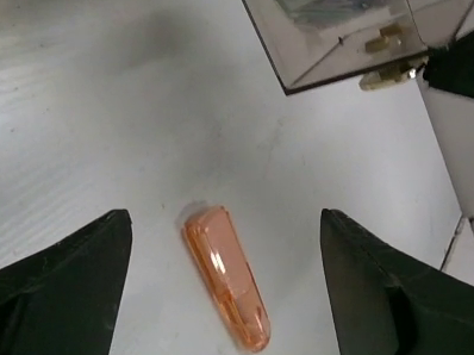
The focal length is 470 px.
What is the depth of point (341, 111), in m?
0.391
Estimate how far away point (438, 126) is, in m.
0.567
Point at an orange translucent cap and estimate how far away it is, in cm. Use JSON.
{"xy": [211, 238], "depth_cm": 23.7}
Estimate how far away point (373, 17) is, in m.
0.187
